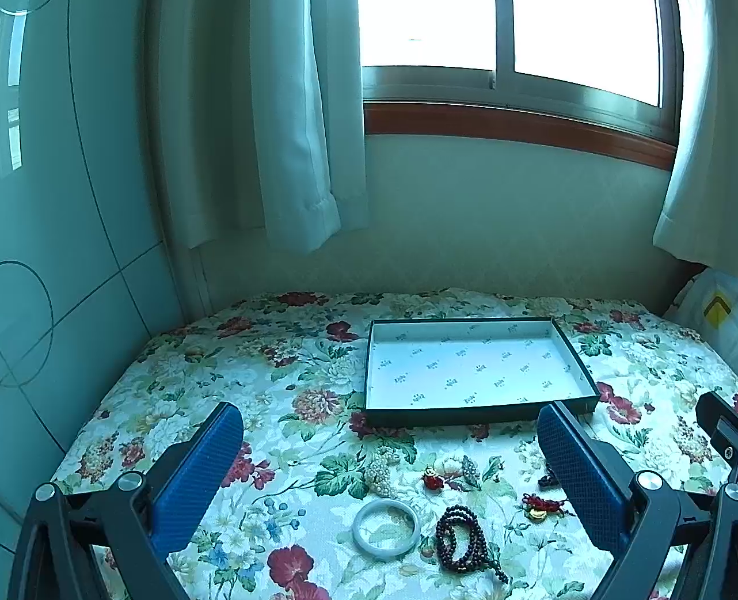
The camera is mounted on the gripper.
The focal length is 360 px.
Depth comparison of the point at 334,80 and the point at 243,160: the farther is the point at 243,160.
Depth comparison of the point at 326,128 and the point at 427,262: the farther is the point at 427,262.
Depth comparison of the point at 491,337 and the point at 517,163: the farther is the point at 517,163.
